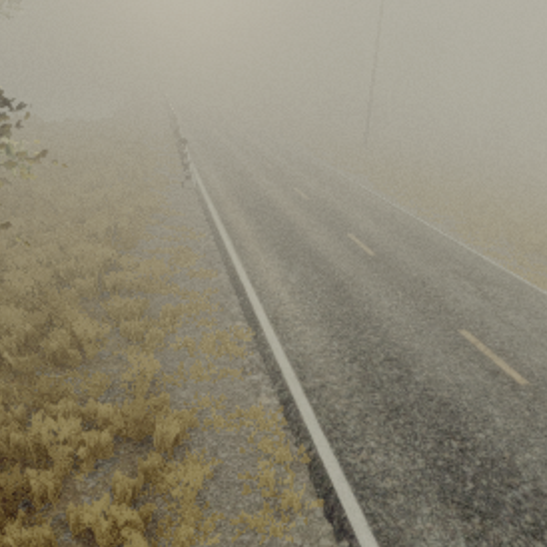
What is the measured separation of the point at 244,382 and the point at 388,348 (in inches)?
102

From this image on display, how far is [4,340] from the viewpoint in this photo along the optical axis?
10.7 m

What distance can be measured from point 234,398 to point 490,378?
4.05 meters

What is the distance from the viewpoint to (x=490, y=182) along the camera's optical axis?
31662mm

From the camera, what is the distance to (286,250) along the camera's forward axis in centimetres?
1681

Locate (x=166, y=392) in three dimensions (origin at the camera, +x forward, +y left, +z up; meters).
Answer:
(9.80, 1.48, -1.71)

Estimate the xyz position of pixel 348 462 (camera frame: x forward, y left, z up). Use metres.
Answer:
(7.92, -0.96, -2.30)

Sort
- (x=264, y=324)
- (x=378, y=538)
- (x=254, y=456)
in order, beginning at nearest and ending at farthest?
(x=378, y=538) → (x=254, y=456) → (x=264, y=324)

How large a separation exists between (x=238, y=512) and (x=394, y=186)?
24098 mm

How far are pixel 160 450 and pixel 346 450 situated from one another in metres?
2.28

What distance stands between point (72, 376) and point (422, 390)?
520 centimetres

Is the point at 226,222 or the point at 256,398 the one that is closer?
the point at 256,398

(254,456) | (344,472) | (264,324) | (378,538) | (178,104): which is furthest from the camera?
(178,104)

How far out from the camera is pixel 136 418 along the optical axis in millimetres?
8512

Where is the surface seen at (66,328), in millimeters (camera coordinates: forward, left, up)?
(11338, 3317, -872)

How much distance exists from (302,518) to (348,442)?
143cm

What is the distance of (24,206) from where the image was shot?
19407 millimetres

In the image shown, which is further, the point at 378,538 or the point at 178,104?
the point at 178,104

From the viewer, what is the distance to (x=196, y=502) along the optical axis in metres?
7.44

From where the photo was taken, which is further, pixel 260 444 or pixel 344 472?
pixel 260 444
